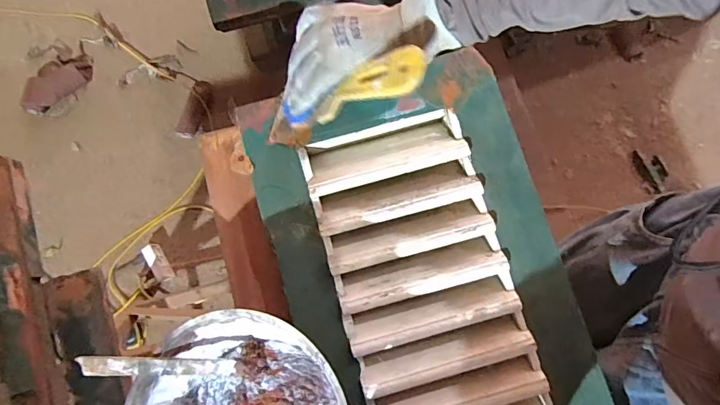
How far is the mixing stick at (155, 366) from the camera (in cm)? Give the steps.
Opposite edges: (79, 366), (234, 366)
Physical size ≈ 14.0 cm
Size in pixels = 234 − 79 = 155 px
Focal length ≈ 450 px
Depth = focal length × physical size ÷ size in pixels = 450 × 14.0 ÷ 155 = 40.6 cm
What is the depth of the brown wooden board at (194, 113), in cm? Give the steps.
Opposite edges: (208, 82), (186, 138)
Physical size ≈ 17.9 cm
Size in pixels = √((208 − 186)² + (138 − 82)²) = 60 px
Depth = focal length × physical size ÷ size in pixels = 450 × 17.9 ÷ 60 = 134.2 cm
